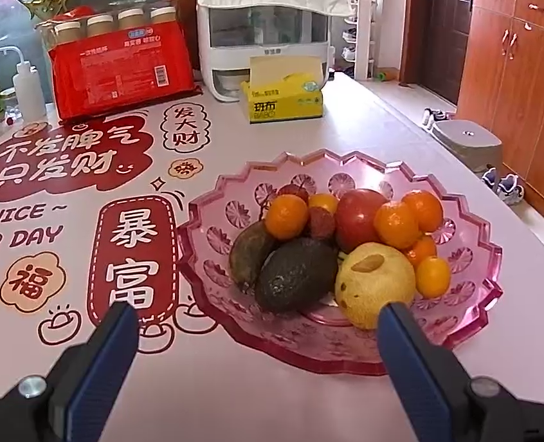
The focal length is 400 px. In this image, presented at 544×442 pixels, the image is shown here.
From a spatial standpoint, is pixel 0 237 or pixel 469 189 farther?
pixel 469 189

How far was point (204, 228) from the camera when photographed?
344 mm

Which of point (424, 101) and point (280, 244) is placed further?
point (424, 101)

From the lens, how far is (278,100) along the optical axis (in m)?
0.647

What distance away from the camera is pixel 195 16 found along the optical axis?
2.461ft

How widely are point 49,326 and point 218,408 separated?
0.178 metres

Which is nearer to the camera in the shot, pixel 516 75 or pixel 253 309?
pixel 253 309

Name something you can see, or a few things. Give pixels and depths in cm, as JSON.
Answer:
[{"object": "pink bowl", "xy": [462, 313], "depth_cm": 26.9}, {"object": "red apple", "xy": [359, 218], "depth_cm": 35.5}, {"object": "avocado", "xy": [295, 273], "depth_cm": 31.2}, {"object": "yellow pear", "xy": [375, 284], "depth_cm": 28.7}]

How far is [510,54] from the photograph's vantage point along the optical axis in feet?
5.375

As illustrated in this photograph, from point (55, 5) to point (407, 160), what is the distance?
2.675 feet

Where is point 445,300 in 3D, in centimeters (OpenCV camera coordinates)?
(14.5, 6.7, 30.1)

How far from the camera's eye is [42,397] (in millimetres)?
68

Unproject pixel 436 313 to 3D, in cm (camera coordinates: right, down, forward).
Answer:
(13.4, 7.6, 29.5)

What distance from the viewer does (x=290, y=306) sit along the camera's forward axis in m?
0.307

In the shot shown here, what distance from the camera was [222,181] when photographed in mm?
384

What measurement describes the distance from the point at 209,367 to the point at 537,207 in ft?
6.479

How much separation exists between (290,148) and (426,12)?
3.116 m

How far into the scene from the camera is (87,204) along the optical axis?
0.471m
